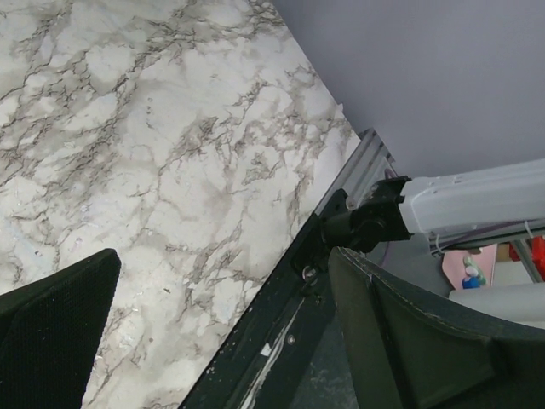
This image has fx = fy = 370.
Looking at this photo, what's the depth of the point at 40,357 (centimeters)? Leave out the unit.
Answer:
8.6
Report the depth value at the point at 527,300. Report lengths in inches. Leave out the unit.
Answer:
28.4
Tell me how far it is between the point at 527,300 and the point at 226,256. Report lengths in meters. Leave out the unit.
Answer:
0.601
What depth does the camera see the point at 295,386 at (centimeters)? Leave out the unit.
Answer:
47.7
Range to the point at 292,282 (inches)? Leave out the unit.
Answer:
20.8
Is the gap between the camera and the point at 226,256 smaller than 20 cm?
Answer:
no
